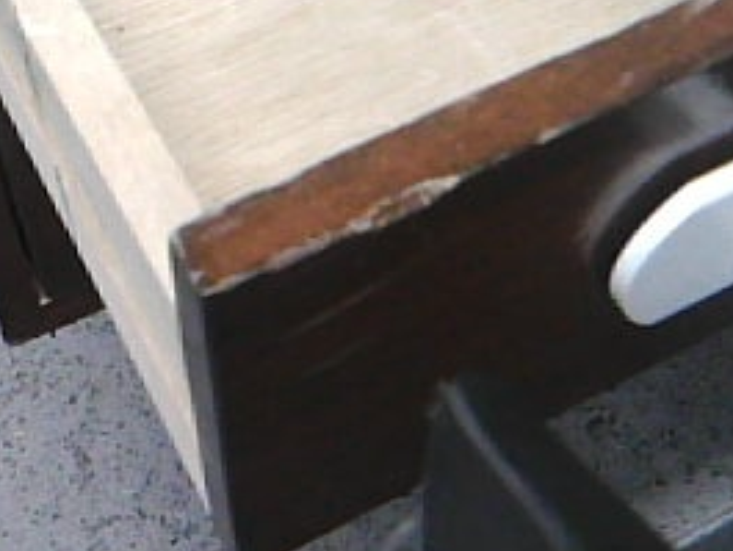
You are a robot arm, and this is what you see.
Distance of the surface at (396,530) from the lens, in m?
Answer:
Roughly 0.330 m from the viewpoint.
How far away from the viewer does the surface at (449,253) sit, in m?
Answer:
0.160 m, roughly.
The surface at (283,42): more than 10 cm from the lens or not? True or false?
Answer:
true
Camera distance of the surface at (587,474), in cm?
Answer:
Maybe 10.2 cm.
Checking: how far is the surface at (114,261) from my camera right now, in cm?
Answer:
About 19.3 cm.
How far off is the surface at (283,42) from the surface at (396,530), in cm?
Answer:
roughly 12.9 cm
